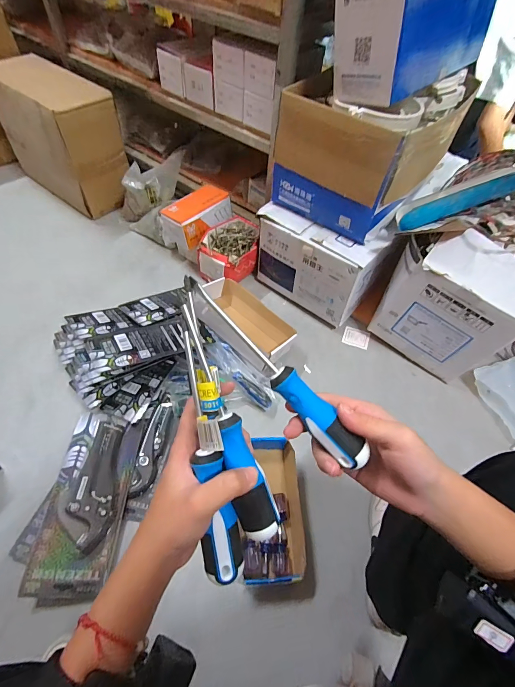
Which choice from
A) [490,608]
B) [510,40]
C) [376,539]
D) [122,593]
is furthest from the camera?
[510,40]

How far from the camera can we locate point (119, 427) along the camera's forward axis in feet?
2.202

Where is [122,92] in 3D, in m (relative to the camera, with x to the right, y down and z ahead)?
(-0.434, -0.804, 1.051)

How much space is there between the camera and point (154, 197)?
103.7 centimetres

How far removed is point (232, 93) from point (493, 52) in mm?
820

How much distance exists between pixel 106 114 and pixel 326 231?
72.2 centimetres

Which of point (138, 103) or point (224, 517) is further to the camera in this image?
point (138, 103)

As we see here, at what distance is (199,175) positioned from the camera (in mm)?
1074

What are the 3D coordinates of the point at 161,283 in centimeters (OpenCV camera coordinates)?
(-28.3, -17.7, 96.6)

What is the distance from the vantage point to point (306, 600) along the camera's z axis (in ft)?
1.869

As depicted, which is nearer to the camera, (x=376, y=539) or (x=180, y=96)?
(x=376, y=539)

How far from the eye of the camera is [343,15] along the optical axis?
0.542 meters

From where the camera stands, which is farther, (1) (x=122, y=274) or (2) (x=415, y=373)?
(1) (x=122, y=274)

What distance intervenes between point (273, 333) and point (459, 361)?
457mm

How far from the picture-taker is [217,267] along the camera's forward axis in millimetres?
908

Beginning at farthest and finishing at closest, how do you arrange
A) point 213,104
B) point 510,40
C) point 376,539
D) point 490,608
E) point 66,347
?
point 510,40, point 213,104, point 66,347, point 376,539, point 490,608

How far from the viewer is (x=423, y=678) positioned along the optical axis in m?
0.287

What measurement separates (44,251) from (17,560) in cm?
80.4

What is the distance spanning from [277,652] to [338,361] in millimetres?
590

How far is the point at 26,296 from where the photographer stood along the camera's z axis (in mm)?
855

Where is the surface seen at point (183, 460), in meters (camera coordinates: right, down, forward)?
(-0.056, 0.088, 0.245)

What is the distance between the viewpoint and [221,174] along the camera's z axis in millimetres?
1082

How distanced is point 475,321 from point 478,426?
0.862 feet
